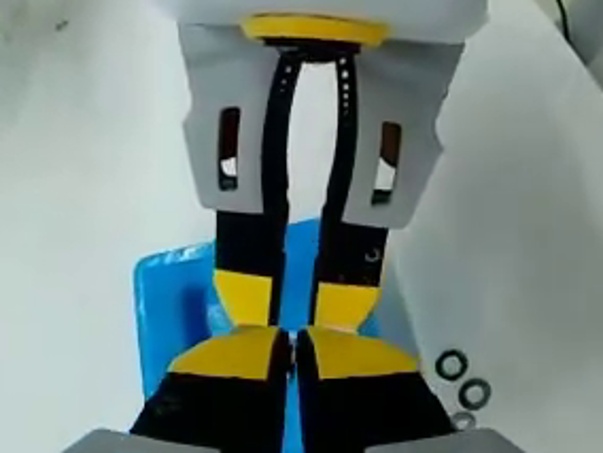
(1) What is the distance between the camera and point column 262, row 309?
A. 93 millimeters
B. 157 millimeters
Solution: B. 157 millimeters
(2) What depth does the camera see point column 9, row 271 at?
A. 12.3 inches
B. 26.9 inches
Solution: A. 12.3 inches
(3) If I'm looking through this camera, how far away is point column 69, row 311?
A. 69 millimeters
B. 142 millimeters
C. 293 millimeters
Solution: C. 293 millimeters
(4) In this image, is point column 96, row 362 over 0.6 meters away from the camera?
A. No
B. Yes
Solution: A. No
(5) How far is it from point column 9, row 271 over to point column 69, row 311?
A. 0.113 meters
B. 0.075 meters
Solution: B. 0.075 meters
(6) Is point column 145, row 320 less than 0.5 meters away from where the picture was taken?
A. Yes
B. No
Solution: A. Yes
